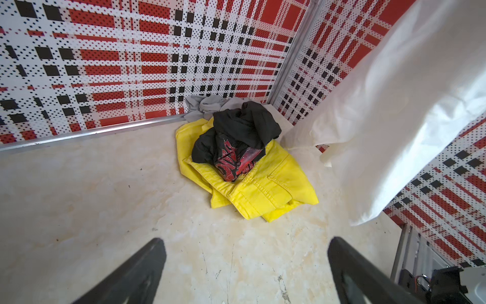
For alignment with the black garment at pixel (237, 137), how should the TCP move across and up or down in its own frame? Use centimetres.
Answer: 1.5 left and 7.2 down
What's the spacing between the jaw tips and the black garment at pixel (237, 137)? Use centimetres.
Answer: 33.1
